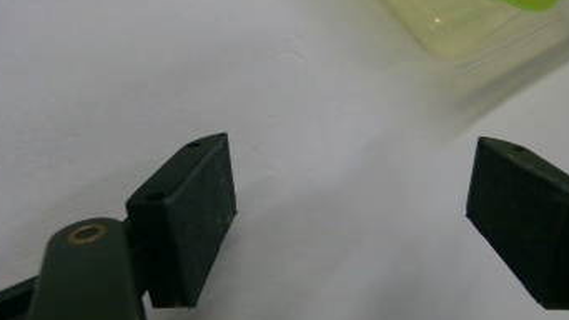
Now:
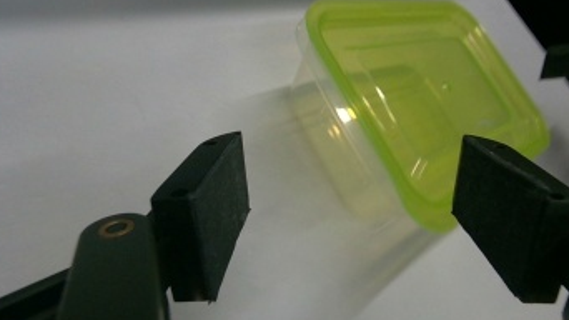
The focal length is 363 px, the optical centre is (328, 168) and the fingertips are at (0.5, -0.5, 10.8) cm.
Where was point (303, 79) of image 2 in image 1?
out of view
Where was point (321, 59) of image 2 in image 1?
out of view
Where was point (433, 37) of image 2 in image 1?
out of view
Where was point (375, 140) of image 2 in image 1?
out of view
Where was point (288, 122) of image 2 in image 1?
out of view
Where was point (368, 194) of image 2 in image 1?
[459, 33]
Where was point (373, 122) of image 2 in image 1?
out of view
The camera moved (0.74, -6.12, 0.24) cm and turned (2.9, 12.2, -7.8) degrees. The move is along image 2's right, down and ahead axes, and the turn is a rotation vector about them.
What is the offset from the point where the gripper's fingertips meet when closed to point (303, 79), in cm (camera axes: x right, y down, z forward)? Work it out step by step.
Same point in image 1: out of view, so can't triangulate
Depth ≈ 20.8 cm
Right of the camera = (x - centre x) · depth / focal length = (303 - 328) · 20.8 / 363 = -1.4 cm
Down from the camera = (y - centre y) · depth / focal length = (79 - 168) · 20.8 / 363 = -5.1 cm
From the fingertips = (right, down, depth) - fingertips = (-1.4, -5.1, 20.8) - (0.5, -0.5, 10.8) = (-1.9, -4.6, 10.0) cm
Would the fingertips close on that exact spot? no
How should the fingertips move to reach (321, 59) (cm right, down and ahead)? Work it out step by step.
Same point in image 1: out of view, so can't triangulate
Depth ≈ 15.3 cm
Right of the camera = (x - centre x) · depth / focal length = (321 - 328) · 15.3 / 363 = -0.3 cm
Down from the camera = (y - centre y) · depth / focal length = (59 - 168) · 15.3 / 363 = -4.6 cm
From the fingertips = (right, down, depth) - fingertips = (-0.3, -4.6, 15.3) - (0.5, -0.5, 10.8) = (-0.8, -4.1, 4.5) cm
Would the fingertips close on that exact spot? no
